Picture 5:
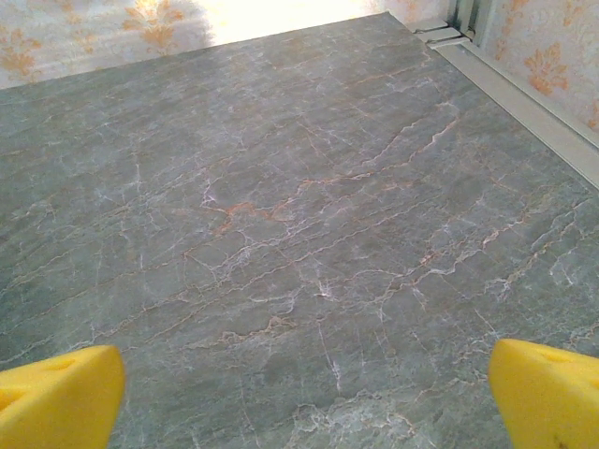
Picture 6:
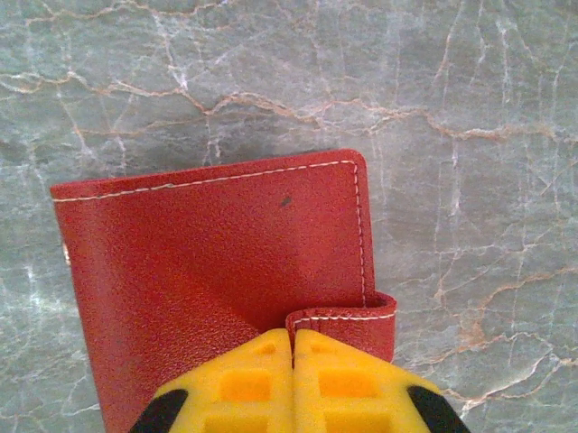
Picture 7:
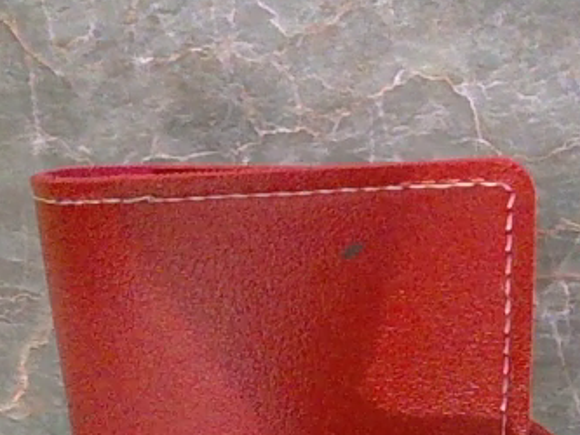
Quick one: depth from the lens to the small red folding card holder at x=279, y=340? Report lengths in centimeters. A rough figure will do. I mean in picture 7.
10 centimeters
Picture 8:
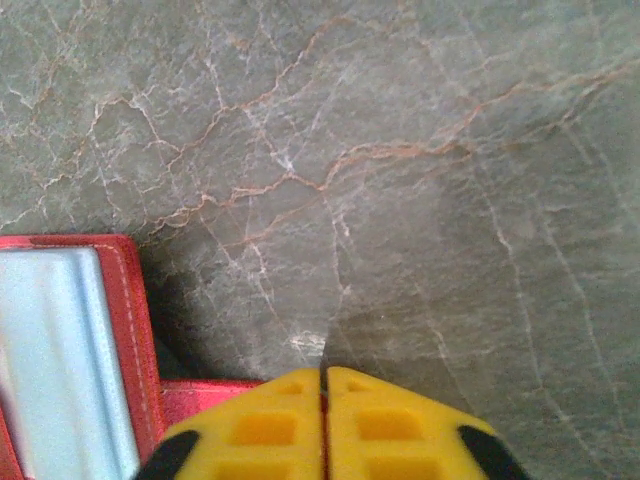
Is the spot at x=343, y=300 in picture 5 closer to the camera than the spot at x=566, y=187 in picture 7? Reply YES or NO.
NO
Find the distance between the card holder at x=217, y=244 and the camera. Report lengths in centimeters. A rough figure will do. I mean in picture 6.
9 centimeters
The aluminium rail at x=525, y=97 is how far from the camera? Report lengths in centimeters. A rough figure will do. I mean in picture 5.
31 centimeters
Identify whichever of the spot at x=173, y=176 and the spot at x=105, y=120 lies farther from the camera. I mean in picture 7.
the spot at x=105, y=120
